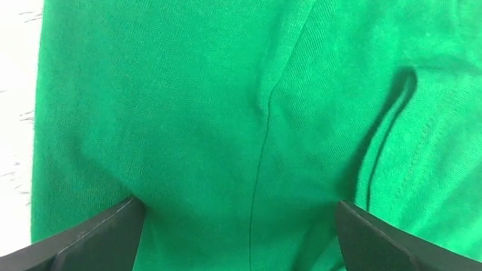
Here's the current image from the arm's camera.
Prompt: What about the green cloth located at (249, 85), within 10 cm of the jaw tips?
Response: yes

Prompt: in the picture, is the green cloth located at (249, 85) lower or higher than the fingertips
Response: higher

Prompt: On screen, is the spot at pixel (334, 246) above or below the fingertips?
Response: below

